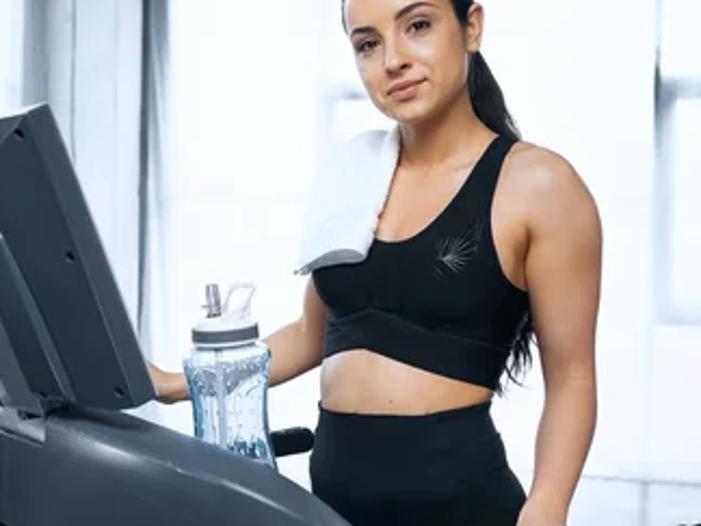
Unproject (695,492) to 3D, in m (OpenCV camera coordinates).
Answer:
(1.28, 0.85, 4.19)

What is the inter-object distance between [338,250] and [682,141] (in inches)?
138

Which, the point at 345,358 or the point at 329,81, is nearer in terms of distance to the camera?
the point at 345,358

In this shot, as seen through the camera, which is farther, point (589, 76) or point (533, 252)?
point (589, 76)

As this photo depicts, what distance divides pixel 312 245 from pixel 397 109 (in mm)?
167

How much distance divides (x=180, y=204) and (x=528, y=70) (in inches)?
61.8

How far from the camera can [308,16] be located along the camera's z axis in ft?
15.1

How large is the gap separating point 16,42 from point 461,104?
11.4 ft

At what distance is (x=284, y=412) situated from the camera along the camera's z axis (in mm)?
4652

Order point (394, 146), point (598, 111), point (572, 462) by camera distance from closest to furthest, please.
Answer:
point (572, 462), point (394, 146), point (598, 111)

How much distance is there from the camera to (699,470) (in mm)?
4324

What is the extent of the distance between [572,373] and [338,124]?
3.65 m

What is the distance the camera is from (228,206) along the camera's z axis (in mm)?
4698

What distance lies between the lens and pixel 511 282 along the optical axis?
1063 mm

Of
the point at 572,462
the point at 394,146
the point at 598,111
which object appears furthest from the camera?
the point at 598,111

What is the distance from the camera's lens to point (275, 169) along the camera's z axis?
15.2 ft

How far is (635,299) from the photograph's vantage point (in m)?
4.34

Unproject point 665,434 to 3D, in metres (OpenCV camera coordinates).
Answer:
(1.22, 0.66, 4.35)

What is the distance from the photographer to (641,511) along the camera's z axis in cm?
384

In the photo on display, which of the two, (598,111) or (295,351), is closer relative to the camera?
(295,351)

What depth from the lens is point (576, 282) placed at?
3.34 ft

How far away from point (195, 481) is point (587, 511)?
3.32 metres

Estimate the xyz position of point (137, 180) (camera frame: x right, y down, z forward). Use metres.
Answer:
(-0.93, -0.36, 4.79)
